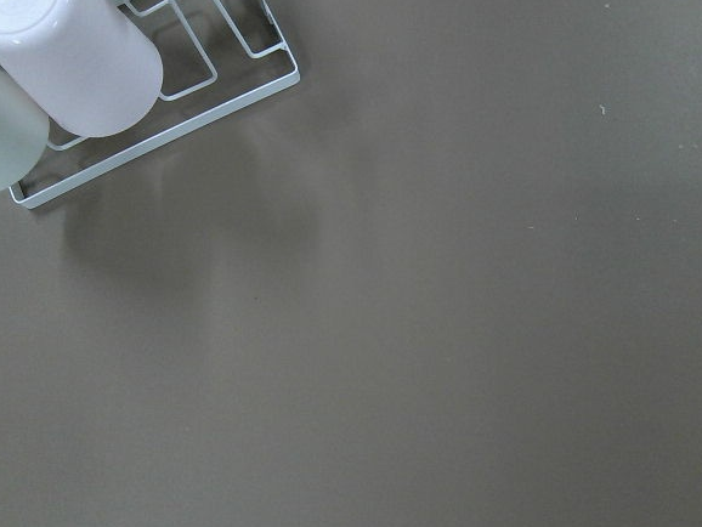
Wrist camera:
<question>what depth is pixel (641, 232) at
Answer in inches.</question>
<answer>I'd estimate 15.5 inches.</answer>
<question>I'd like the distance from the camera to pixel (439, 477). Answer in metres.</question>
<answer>Looks like 0.370 metres.</answer>
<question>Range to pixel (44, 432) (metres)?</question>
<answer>Looks like 0.393 metres.</answer>
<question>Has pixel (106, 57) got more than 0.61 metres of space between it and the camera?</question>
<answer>no</answer>
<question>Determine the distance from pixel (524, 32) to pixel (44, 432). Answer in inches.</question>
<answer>About 17.9 inches, straight-line.</answer>
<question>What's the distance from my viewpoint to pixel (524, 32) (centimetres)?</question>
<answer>Around 43.1 centimetres.</answer>
